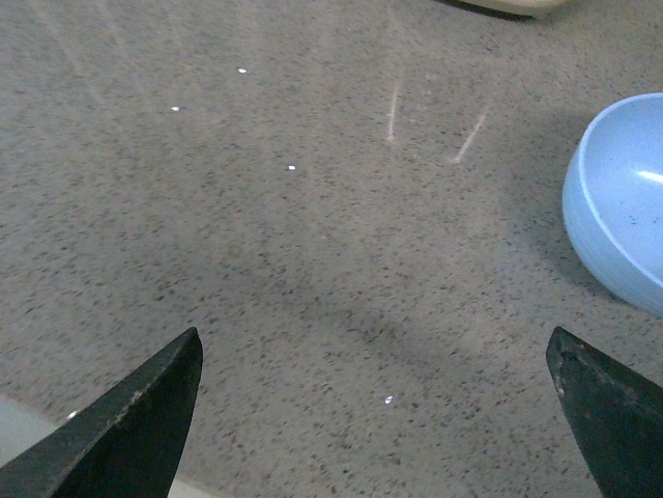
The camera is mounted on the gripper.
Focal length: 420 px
Report the depth value at point (418,274).
a: 371 mm
b: 240 mm
b
how much behind point (349,353) is point (34,145)
a: 57 mm
b: 81 mm
c: 40 mm
a
Does point (183,354) or point (641,225) sit farther from the camera?
a: point (641,225)
b: point (183,354)
a
Find the distance between point (26,194) and point (349,353).
a: 335 mm
b: 151 mm
c: 500 mm
d: 225 mm
d
Compared with point (26,194), is point (223,406) closer to the camera?
a: Yes
b: No
a
